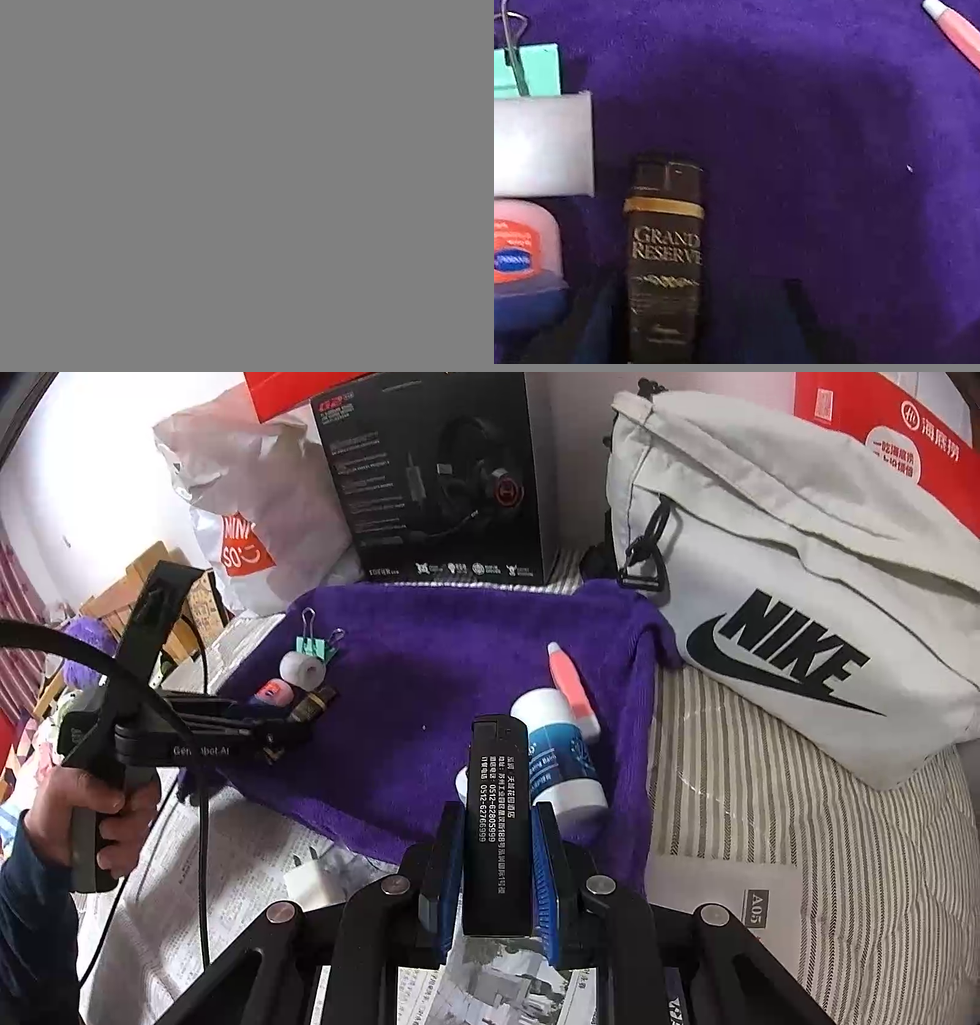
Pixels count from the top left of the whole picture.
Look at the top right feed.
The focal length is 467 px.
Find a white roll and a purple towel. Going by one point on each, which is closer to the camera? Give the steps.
White roll: at (535, 143), depth ≈ 11.4 cm
Purple towel: at (776, 71), depth ≈ 17.4 cm
Compare the depths: 11.4 < 17.4
Closer: white roll
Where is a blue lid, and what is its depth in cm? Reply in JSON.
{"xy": [501, 307], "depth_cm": 10.1}
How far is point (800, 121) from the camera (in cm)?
16.5
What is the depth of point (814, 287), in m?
0.138
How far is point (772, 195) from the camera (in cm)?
15.0
